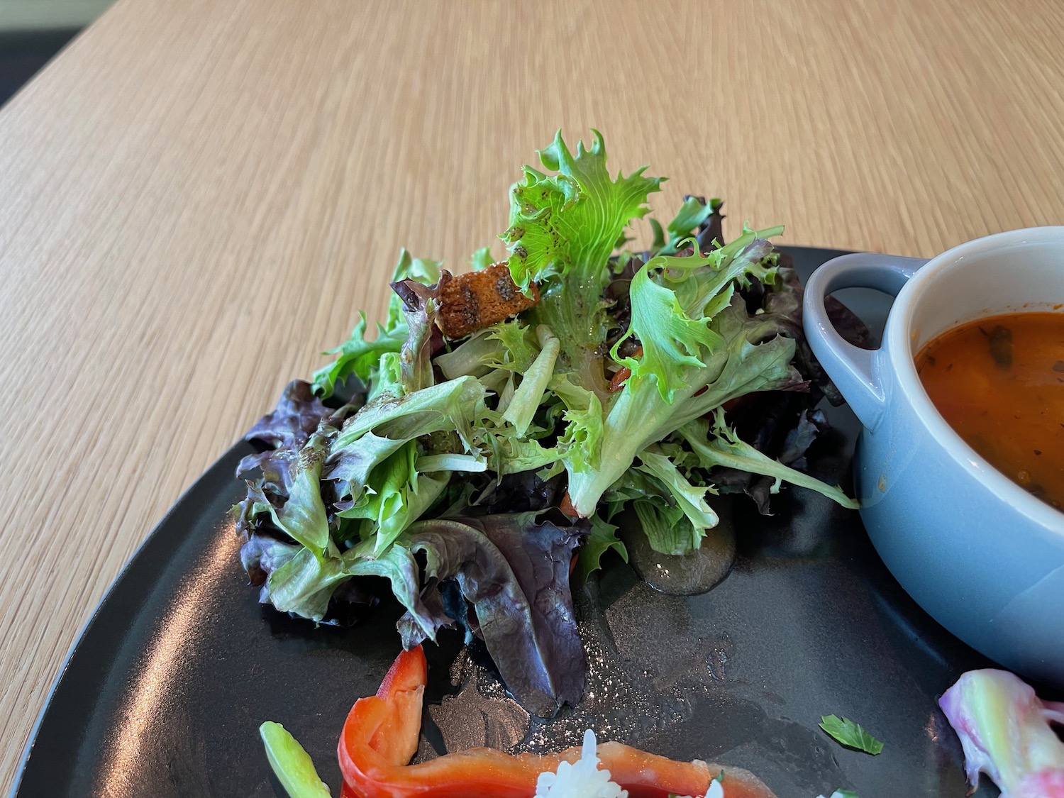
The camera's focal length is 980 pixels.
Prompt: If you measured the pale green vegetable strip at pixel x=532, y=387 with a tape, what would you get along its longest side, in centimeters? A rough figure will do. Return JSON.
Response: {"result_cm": 2}

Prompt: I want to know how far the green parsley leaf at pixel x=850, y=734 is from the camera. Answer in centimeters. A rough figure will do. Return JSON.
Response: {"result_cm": 20}

